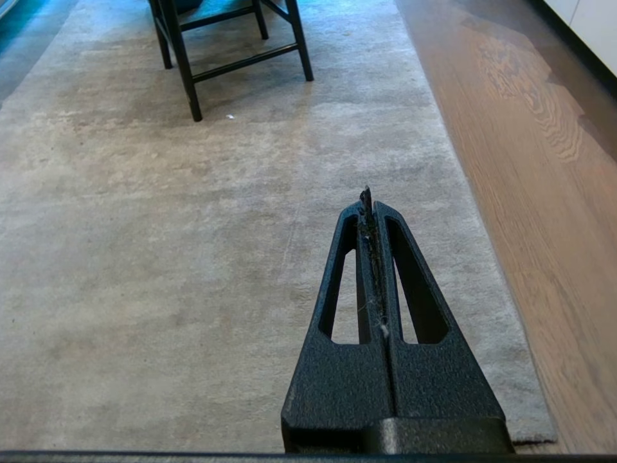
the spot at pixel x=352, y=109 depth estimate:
127.5 centimetres
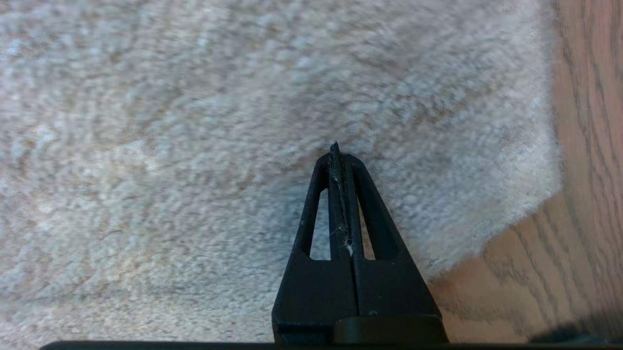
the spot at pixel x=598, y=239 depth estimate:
21.4 centimetres
